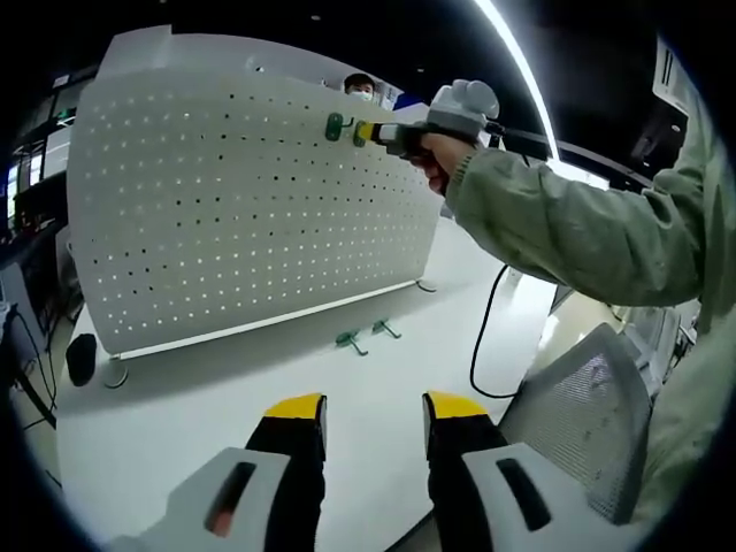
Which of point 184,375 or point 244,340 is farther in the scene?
point 244,340

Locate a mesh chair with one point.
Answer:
(587, 403)

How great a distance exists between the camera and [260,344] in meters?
0.328

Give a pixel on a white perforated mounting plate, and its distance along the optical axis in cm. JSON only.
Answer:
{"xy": [242, 219], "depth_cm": 27.3}

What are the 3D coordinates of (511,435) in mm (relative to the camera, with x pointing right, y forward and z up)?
(190, 243, -211)

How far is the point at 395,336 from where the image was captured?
41.3 centimetres

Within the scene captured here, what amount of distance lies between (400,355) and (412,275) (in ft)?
0.937

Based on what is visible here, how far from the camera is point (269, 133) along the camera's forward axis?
243 mm

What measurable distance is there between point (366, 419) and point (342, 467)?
7.2 cm

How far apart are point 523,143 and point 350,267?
598.6 centimetres

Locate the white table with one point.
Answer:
[173, 403]

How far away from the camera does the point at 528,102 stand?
99.89 inches

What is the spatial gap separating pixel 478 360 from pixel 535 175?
32.1cm

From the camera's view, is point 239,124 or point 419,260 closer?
point 239,124

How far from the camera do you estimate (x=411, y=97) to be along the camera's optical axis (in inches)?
130.76

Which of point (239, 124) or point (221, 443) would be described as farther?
point (239, 124)

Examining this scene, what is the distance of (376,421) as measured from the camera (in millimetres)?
254

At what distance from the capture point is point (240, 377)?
10.35 inches

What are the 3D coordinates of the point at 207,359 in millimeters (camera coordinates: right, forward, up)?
(-228, 269, -108)

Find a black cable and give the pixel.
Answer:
(480, 337)

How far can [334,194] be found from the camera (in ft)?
1.162
